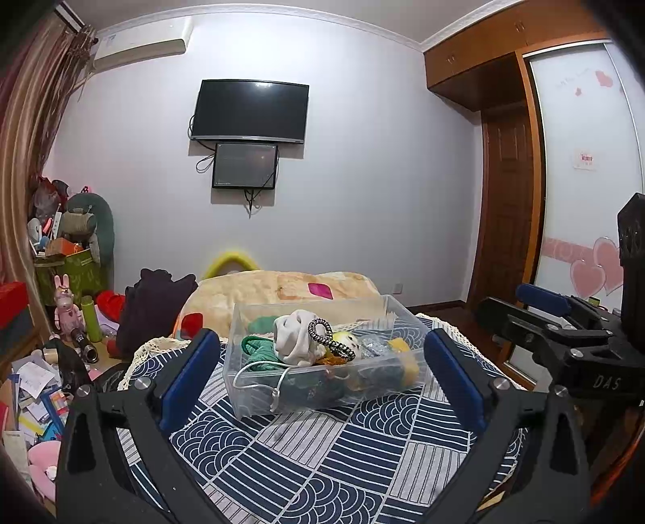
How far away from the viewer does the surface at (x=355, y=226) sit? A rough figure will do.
6 feet

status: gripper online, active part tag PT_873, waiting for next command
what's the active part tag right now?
PT_873

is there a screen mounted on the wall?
yes, there's a dark screen up on the wall.

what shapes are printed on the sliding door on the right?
pink hearts

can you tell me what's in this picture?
a robot gripper reaches toward a clear plastic bin of assorted items in a cluttered bedroom, with a tv on the white wall and a wooden door at the back.

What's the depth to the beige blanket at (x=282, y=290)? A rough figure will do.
3 feet

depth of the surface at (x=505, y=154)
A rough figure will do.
5 feet

